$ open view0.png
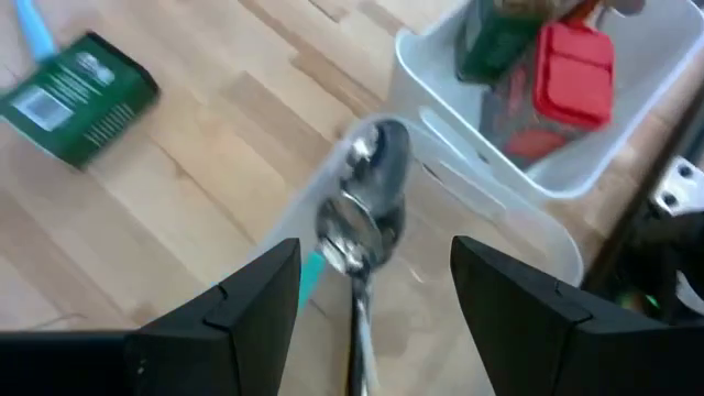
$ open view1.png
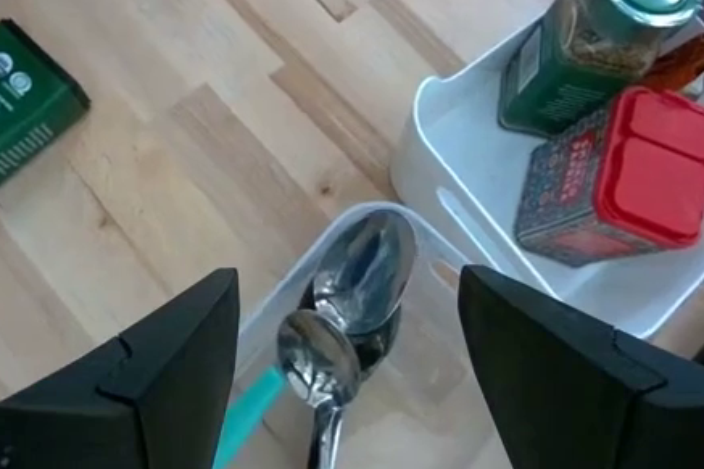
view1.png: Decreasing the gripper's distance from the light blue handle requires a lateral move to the left.
